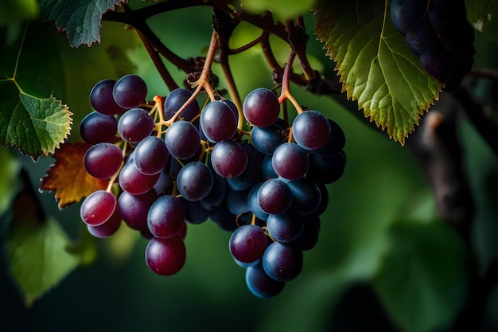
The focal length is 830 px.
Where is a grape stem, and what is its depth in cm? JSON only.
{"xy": [286, 84], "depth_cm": 34.5}
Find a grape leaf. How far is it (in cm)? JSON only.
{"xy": [37, 247], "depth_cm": 49.6}
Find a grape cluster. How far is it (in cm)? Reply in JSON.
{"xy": [211, 175], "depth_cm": 34.1}
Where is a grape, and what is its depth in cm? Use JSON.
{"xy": [165, 216], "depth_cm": 34.1}
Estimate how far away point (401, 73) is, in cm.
33.3
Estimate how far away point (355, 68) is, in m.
0.33
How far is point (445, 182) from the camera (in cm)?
56.5
